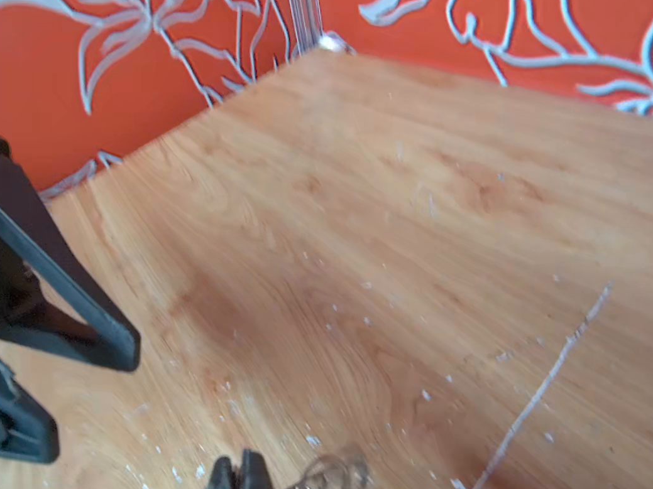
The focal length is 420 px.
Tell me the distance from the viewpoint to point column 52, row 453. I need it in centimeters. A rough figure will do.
About 9 centimetres.
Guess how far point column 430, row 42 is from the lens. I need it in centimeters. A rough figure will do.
About 61 centimetres.
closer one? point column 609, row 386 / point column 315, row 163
Point column 609, row 386.
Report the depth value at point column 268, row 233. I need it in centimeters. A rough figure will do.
About 42 centimetres.
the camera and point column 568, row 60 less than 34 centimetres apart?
No.
